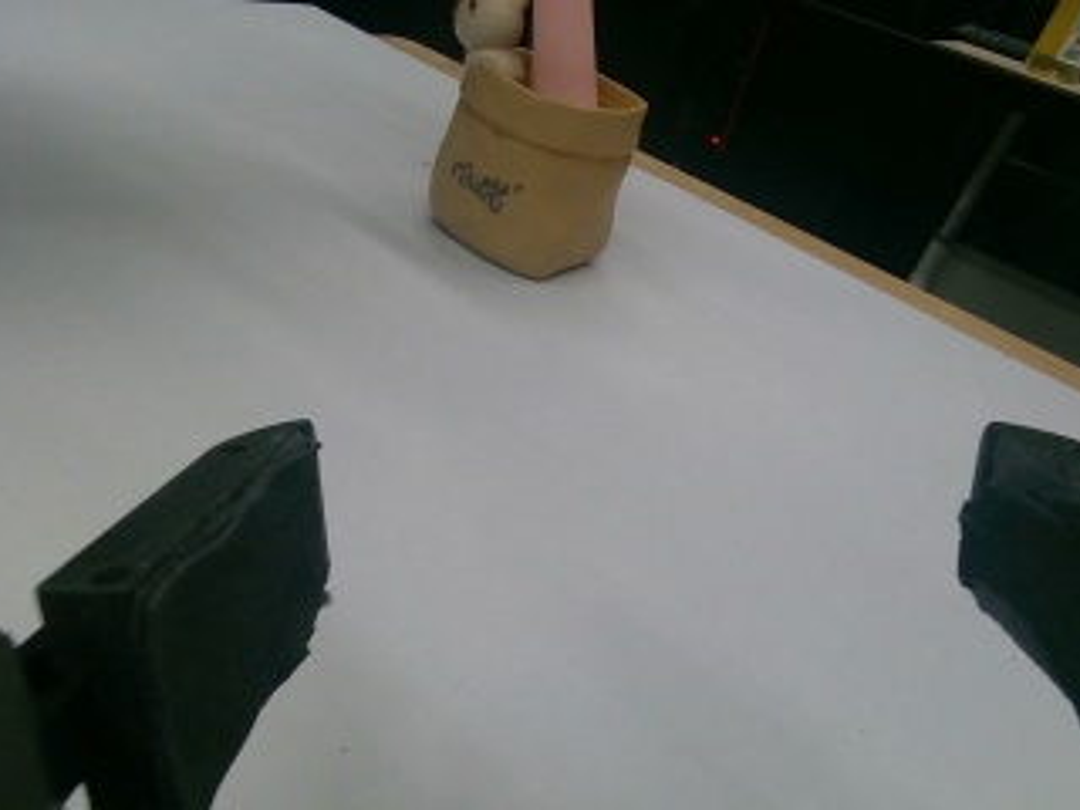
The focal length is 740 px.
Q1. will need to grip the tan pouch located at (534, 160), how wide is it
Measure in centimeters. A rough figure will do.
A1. 8 centimeters

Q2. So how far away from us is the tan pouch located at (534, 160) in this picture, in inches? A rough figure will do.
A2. 12 inches

